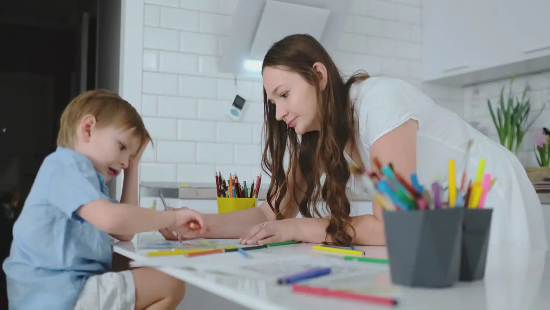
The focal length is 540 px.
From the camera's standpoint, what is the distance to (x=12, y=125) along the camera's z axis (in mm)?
3100

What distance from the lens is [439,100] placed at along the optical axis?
3.39m

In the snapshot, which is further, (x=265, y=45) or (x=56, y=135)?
(x=56, y=135)

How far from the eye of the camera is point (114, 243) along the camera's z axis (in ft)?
3.77

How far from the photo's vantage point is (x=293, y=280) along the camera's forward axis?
2.05 feet

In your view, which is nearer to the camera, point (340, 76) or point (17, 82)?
point (340, 76)

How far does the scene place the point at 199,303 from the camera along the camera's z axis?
4.76 ft

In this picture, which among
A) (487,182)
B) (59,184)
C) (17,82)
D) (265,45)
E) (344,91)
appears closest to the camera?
(487,182)

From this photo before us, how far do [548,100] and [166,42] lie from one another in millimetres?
2092

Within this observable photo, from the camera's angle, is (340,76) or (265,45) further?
(265,45)

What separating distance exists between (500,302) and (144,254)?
0.58m

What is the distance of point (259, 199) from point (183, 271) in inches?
61.5

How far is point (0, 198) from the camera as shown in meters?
3.05

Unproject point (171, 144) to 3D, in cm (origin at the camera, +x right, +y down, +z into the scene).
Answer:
(-50, -5, 261)

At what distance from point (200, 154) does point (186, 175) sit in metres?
0.12

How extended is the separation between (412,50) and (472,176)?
2.20 metres

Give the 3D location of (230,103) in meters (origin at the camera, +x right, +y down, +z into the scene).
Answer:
(-0.23, -0.27, 2.75)

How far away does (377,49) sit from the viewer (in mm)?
3166

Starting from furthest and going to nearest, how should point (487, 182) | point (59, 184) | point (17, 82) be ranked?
1. point (17, 82)
2. point (59, 184)
3. point (487, 182)

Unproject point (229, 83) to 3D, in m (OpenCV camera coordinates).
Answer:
(-0.24, -0.37, 2.76)

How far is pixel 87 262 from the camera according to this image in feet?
3.68

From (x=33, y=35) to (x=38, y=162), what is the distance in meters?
0.81

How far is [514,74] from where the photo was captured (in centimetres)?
310
